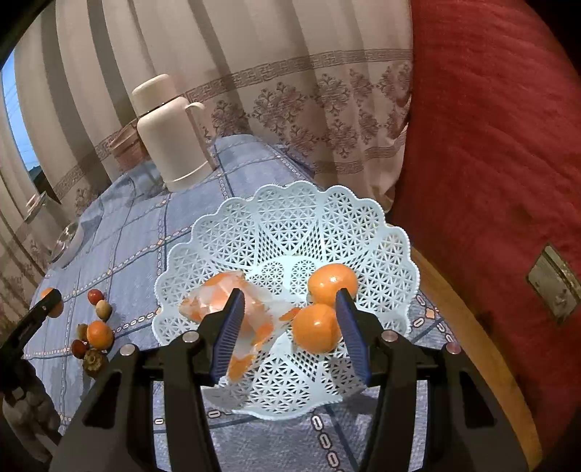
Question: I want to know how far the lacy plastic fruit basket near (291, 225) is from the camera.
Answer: 0.244 metres.

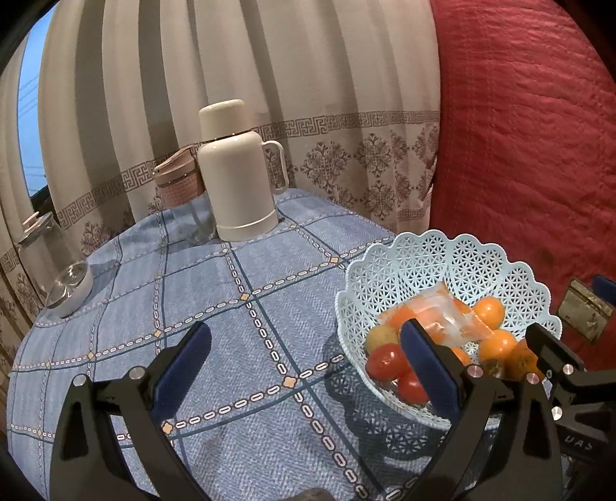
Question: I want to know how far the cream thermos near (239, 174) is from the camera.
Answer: 0.357 metres.

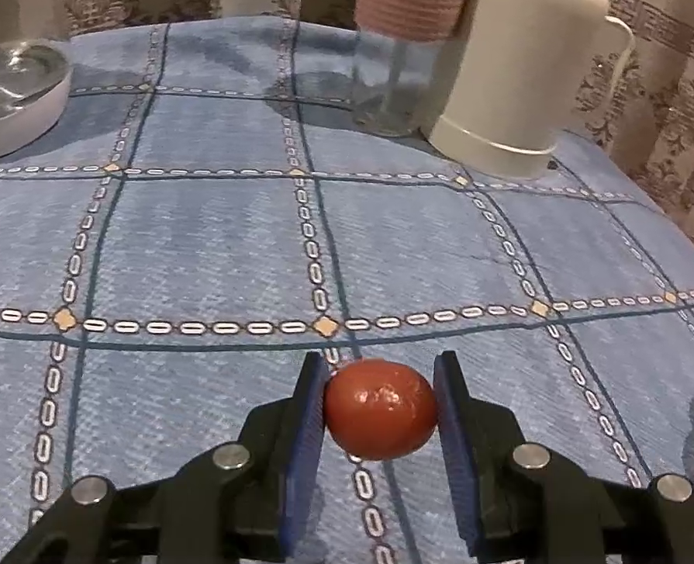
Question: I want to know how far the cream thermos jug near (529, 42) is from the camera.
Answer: 0.303 metres.

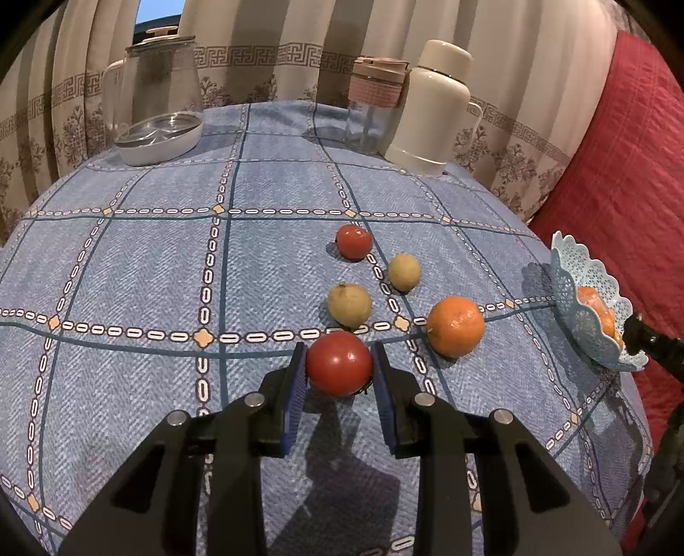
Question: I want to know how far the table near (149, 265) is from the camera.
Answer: 0.157 metres.

